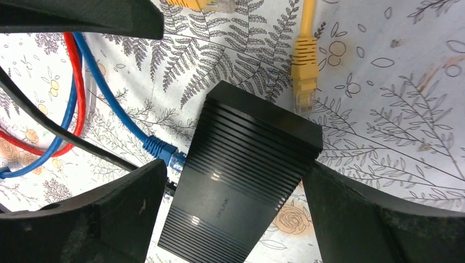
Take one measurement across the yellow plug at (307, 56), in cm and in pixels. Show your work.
Physical size ≈ 1.2 cm
Endpoints: (293, 56), (316, 56)
Size in the image = 316 - 293 = 23 px
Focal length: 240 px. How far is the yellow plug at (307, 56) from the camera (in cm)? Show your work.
Depth = focal length * physical size / size in the image = 240 * 1.2 / 23 = 12.5 cm
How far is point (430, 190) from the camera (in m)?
0.14
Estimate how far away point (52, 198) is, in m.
0.28
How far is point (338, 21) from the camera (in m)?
0.13
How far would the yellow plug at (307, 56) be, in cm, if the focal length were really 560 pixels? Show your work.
Depth = focal length * physical size / size in the image = 560 * 1.2 / 23 = 29.2 cm
